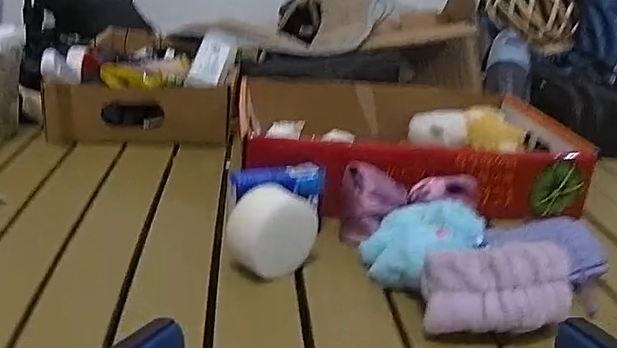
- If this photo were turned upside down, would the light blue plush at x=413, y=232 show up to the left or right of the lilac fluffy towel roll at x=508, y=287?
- right
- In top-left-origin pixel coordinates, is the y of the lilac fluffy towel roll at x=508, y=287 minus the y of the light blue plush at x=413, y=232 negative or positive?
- positive
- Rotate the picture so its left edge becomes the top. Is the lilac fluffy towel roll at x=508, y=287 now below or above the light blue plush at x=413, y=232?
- below
